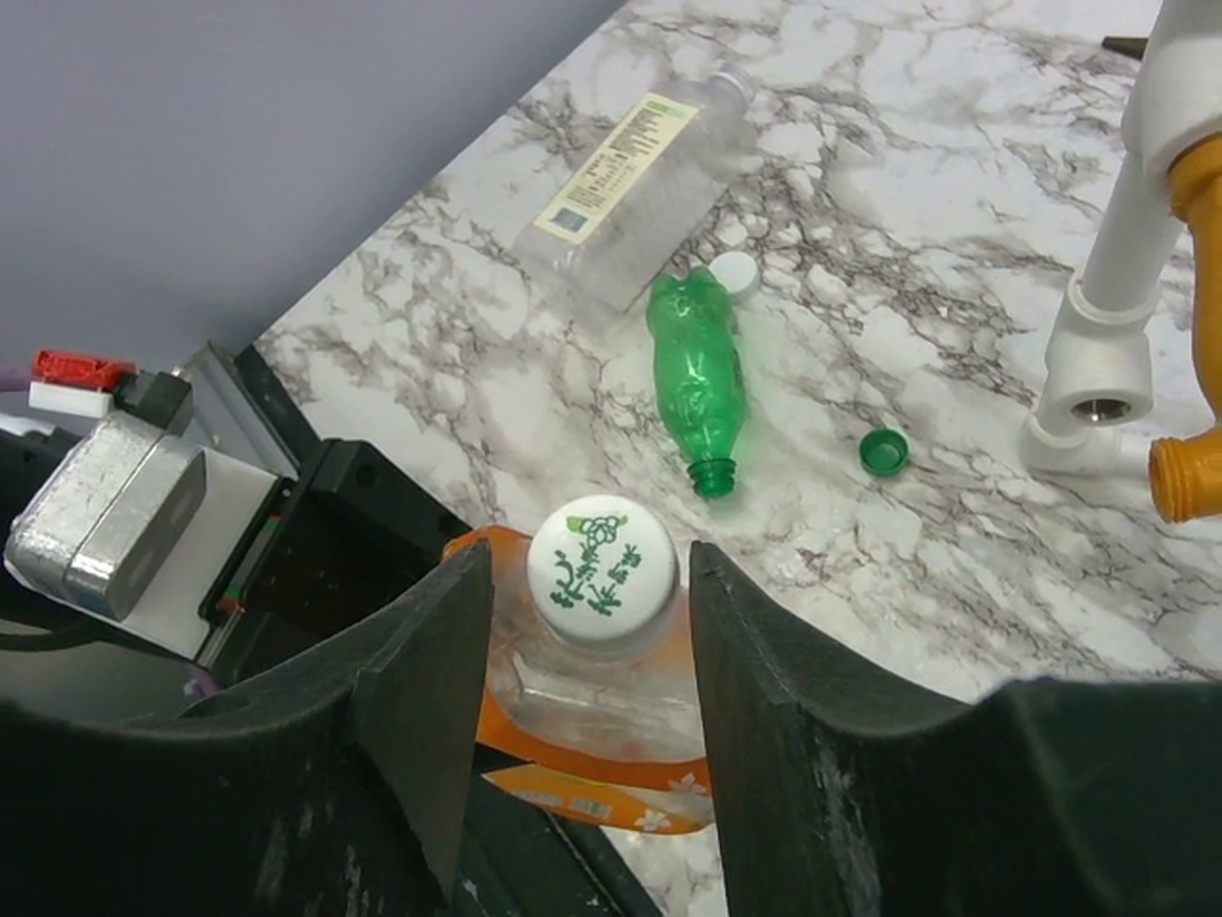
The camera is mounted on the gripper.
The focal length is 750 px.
Ranked by vertical place in the image, with rank 1 nearest the top edge, which of the white cap located at x=600, y=558 or the slim green bottle located at x=697, y=373 has the lower-numbered rank? -> The slim green bottle
Would the camera flash's light be stronger by the time it reached the slim green bottle located at x=697, y=373 than at the white cap located at x=600, y=558? -> No
Suppose a sound pulse were emitted from the camera. Which would it hit sooner, the slim green bottle located at x=697, y=373 or the white cap located at x=600, y=558? -> The white cap
